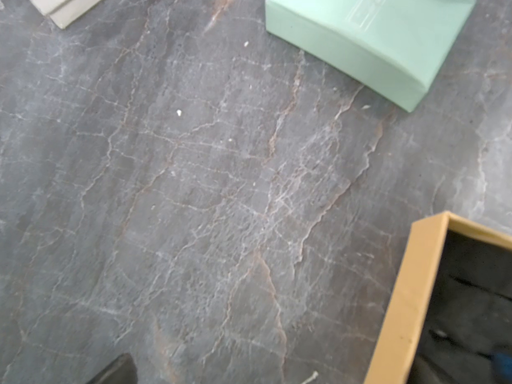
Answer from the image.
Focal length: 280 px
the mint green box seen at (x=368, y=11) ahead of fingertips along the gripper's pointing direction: 8.4 cm.
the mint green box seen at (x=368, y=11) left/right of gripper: Right.
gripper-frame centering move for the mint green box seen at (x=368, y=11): 4.2 cm to the right; 10.3 cm up.
